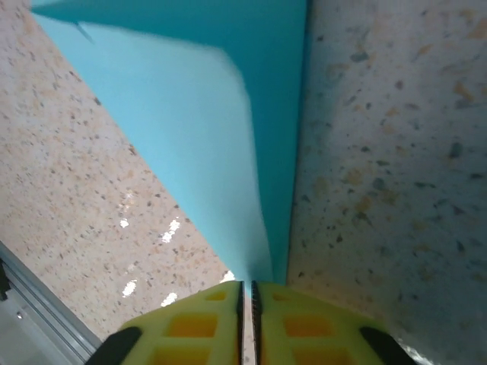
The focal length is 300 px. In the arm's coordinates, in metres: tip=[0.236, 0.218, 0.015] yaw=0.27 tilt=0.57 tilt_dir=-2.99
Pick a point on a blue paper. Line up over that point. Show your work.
Blue paper: pixel (196, 77)
Where the gripper would land: (262, 280)
Gap right in the picture ~ -0.014 m
Gap up in the picture ~ 0.064 m
Picture right, in the arm's axes = (cos(yaw), sin(yaw)) = (cos(0.27), sin(0.27)) = (0.964, 0.267)
Picture up, in the arm's axes = (-sin(yaw), cos(yaw)) = (-0.267, 0.964)
Move = gap right * picture right + gap up * picture up = -0.014 * (0.964, 0.267) + 0.064 * (-0.267, 0.964) = (-0.031, 0.058) m
Goal = tip + move = (0.236, 0.218) + (-0.031, 0.058) = (0.205, 0.276) m
Distance to move = sqrt((-0.031)**2 + 0.058**2) = 0.066 m
Lined up before the move (within 0.02 m)? 0.066 >= 0.02, so no
